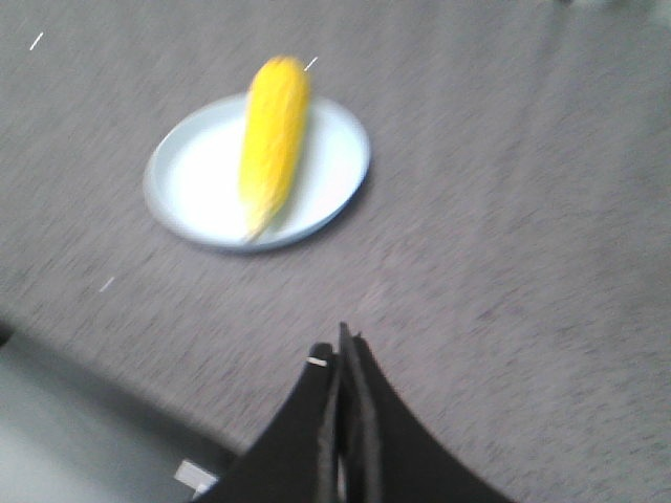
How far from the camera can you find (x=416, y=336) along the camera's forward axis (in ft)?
1.136

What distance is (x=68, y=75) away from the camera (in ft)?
1.838

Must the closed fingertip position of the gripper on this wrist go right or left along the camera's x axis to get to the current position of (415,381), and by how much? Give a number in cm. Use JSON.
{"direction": "right", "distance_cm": 5.0}

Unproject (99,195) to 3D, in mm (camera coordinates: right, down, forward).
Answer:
(-198, -37, 441)

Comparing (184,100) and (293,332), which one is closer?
(293,332)

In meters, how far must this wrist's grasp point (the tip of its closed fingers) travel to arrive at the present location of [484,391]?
0.232

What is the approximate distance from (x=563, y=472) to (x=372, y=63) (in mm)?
429

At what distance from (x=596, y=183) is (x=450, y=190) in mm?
121

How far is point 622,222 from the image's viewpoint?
0.407 metres

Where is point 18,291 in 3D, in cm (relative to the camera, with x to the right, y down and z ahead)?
(-22.8, 3.8, 37.8)

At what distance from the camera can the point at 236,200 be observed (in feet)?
1.395

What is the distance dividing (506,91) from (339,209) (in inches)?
9.61

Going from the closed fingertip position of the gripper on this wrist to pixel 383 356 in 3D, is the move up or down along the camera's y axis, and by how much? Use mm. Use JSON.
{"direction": "down", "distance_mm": 45}

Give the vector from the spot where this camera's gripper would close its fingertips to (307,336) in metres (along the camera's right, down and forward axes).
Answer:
(-0.020, 0.034, 0.232)

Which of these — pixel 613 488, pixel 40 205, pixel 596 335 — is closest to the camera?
pixel 613 488

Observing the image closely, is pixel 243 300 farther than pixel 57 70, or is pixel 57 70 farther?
pixel 57 70

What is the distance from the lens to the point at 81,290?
378 mm

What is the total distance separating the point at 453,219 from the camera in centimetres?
41.4

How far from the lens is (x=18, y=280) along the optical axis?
385mm

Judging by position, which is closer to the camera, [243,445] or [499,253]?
[243,445]

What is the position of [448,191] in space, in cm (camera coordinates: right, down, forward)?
(9.8, -4.1, 43.5)

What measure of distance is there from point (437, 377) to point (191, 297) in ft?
0.589

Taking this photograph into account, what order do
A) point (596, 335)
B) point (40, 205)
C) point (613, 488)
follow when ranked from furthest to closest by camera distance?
point (40, 205) > point (596, 335) > point (613, 488)

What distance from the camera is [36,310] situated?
0.367 metres

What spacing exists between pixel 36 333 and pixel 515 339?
12.98 inches

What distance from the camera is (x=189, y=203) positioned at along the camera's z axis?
0.425 meters

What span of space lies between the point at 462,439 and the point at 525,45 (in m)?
0.451
